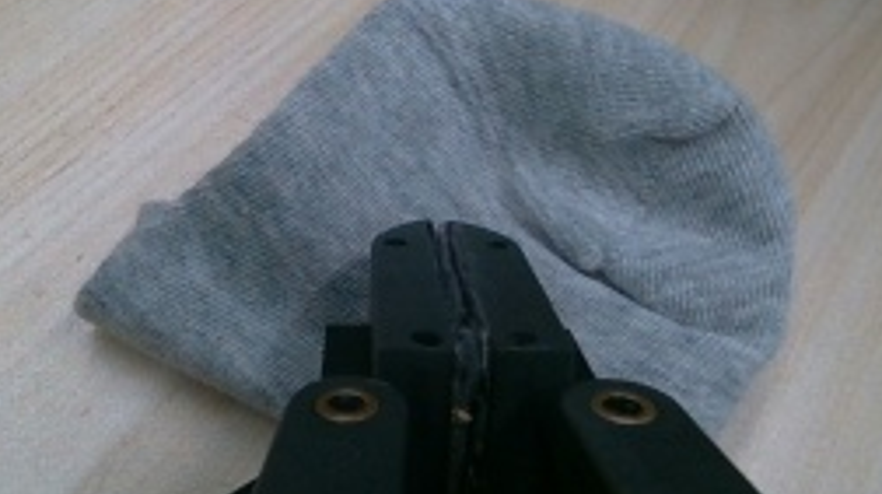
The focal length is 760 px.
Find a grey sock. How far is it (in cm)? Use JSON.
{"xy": [502, 113], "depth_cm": 11.6}
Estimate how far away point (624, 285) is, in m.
0.106
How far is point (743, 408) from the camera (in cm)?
11.1
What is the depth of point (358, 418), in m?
0.067
